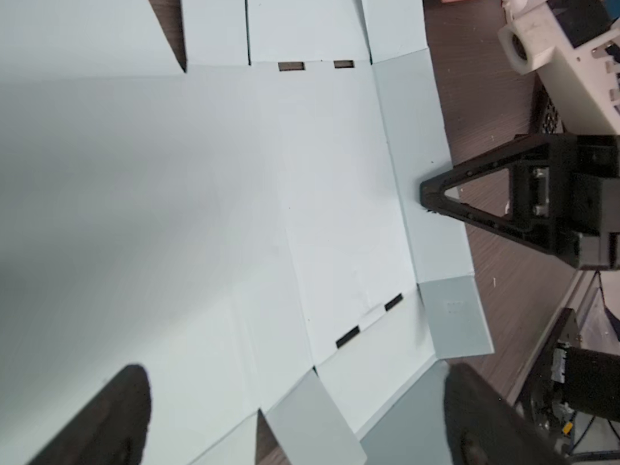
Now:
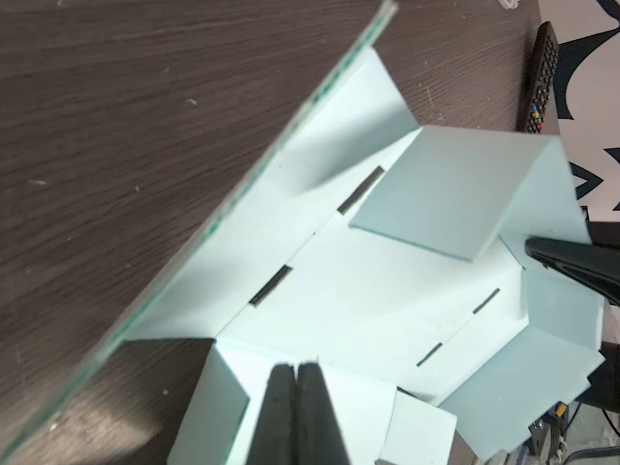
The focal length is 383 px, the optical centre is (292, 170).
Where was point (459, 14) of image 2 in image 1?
[478, 37]
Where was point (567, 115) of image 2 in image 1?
hidden
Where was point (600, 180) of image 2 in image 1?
hidden
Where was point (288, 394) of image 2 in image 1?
on the gripper
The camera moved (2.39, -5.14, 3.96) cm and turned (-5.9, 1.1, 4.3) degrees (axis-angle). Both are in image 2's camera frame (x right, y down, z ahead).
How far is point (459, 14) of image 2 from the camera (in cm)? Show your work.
In image 1: (478, 37)
Lens distortion: small, but non-square pixels can throw off triangulation
Depth by eye ~ 34.9 cm
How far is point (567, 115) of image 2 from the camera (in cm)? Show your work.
In image 1: hidden, so can't triangulate
Depth by eye ~ 61.6 cm
